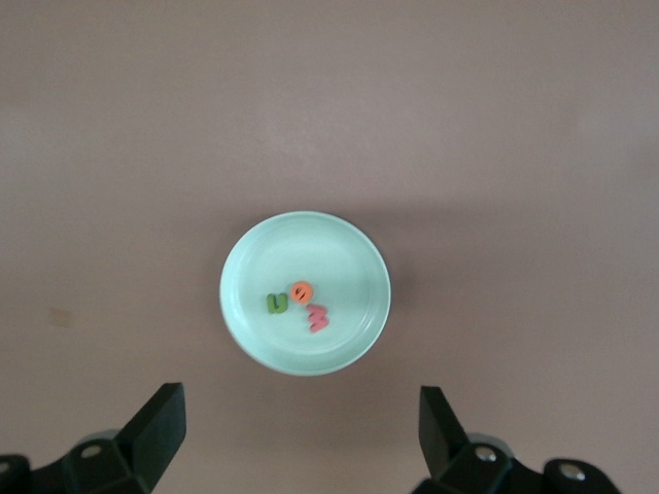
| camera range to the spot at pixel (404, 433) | 51.8 cm |
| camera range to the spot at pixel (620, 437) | 50.9 cm |
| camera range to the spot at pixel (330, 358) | 48.6 cm |
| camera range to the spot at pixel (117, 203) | 47.5 cm |
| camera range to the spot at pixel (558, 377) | 49.8 cm |
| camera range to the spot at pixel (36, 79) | 45.0 cm |
